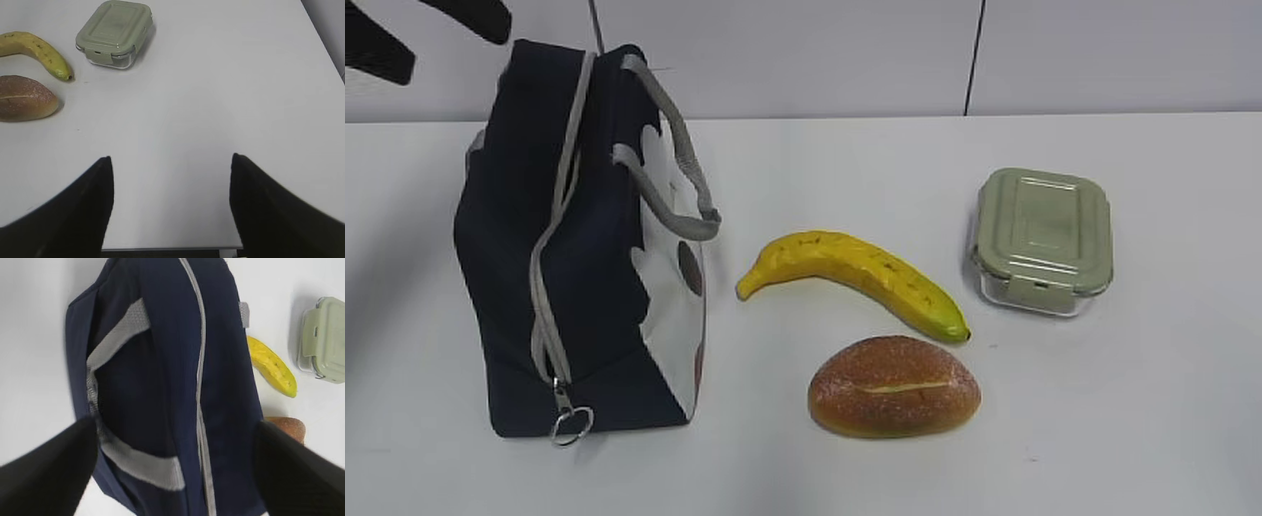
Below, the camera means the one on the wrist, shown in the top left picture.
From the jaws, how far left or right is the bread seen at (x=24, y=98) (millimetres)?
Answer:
It comes to 202 millimetres left.
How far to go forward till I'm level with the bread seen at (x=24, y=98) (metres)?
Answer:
About 0.262 metres, forward only.
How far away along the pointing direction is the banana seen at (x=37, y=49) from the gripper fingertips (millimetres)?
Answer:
375 millimetres or so.
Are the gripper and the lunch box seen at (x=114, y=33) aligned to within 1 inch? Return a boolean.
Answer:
False
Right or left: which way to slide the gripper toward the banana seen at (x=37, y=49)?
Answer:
I'd say left.
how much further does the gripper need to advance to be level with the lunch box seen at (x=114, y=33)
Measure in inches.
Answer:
About 14.4 inches along the axis.
